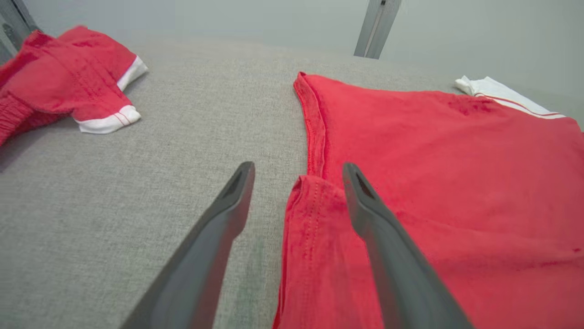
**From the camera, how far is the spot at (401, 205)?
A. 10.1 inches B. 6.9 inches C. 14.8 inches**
B. 6.9 inches

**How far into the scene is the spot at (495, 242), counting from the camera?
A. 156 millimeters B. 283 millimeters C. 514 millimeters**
A. 156 millimeters

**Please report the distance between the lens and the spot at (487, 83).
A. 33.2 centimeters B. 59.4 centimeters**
A. 33.2 centimeters

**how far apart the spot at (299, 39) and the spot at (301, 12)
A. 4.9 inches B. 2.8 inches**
B. 2.8 inches

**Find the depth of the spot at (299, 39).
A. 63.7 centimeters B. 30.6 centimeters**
A. 63.7 centimeters

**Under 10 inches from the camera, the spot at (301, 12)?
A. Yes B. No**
B. No

